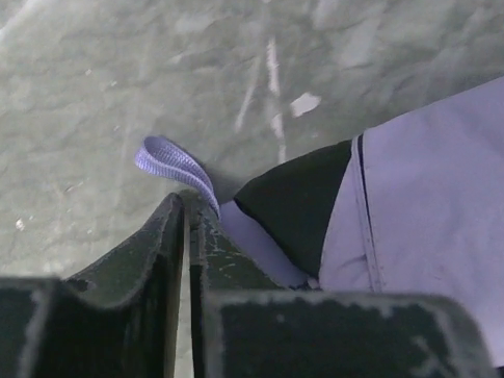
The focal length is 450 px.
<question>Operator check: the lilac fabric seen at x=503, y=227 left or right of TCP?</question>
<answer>right</answer>
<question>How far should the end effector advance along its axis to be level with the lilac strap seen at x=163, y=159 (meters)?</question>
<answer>about 0.010 meters</answer>
